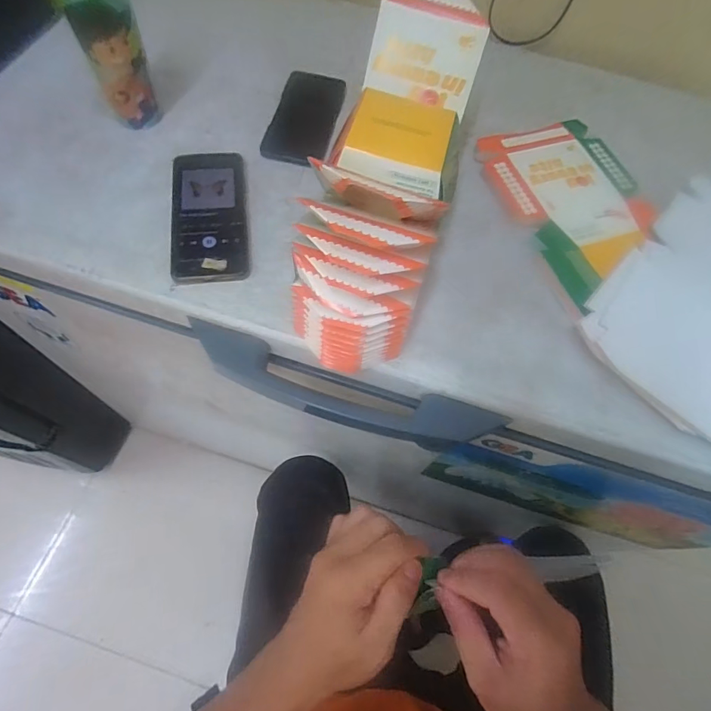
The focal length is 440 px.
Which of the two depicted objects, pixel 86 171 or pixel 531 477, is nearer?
pixel 86 171

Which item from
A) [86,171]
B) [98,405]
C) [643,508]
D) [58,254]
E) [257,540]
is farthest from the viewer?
[98,405]

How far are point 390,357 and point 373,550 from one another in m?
0.18

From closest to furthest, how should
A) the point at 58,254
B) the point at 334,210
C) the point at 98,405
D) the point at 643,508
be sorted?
the point at 334,210 < the point at 58,254 < the point at 643,508 < the point at 98,405

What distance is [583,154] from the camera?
0.57m

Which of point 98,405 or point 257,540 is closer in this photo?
point 257,540

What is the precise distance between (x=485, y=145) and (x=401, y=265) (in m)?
0.33

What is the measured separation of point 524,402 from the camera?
17.69 inches

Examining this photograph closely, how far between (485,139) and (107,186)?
1.507 feet

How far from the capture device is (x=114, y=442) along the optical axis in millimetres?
1114

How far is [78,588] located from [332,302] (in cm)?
116.5

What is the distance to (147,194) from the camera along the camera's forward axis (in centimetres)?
49.5

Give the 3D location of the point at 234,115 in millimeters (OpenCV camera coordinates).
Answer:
(-153, -303, 559)

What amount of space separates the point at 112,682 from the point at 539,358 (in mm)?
1141

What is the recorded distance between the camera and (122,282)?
462mm

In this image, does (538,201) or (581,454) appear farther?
(538,201)

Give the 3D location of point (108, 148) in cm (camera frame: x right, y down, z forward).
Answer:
(-29.4, -24.7, 52.6)

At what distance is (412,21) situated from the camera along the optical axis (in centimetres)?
42.1

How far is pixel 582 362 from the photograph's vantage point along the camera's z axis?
1.466 ft

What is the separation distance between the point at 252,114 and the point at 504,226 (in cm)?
34.4

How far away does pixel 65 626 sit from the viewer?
1.04m

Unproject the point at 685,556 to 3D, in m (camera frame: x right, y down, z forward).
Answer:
(1.132, 0.691, 1.518)

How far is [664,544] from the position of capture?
0.63 meters
